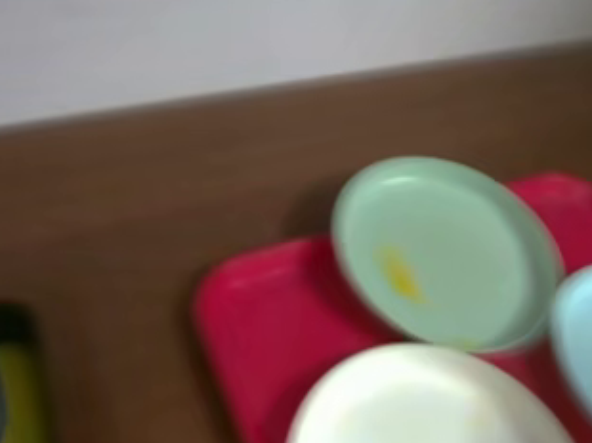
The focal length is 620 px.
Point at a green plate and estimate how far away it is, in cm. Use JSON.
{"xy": [449, 260], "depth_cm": 51.8}
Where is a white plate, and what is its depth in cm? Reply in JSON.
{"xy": [422, 428], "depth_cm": 41.0}
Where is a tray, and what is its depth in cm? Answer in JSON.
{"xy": [283, 319], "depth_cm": 45.8}
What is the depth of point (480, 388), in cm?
42.9
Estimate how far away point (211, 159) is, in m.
0.583
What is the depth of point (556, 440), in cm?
40.6
